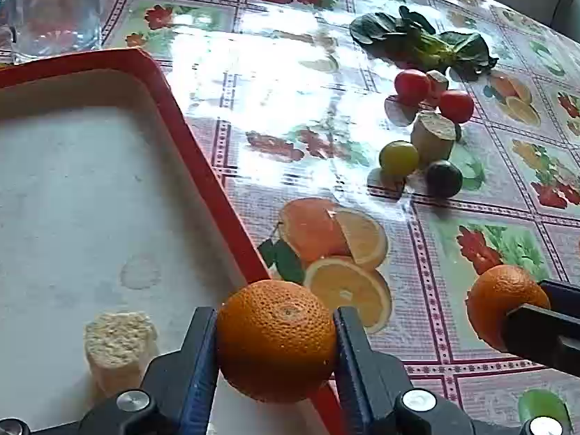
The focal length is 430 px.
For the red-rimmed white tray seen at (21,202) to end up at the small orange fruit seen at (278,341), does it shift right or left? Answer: Right.
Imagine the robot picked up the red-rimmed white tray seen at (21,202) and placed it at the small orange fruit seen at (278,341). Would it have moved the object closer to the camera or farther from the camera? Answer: Closer.
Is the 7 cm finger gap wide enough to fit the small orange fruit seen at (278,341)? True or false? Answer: True.
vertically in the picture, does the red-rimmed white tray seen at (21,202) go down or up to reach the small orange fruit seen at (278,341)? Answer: Down.
